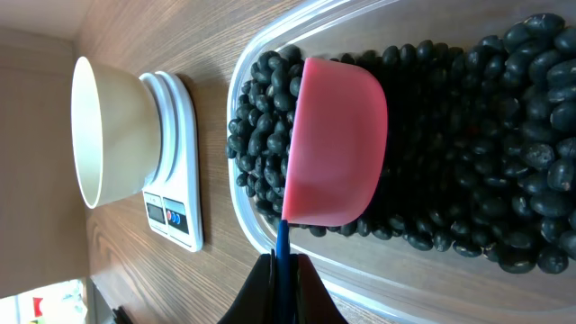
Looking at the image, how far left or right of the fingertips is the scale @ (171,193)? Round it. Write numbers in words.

Left: fourteen centimetres

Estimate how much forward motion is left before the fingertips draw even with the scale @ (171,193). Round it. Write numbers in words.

Twenty-four centimetres

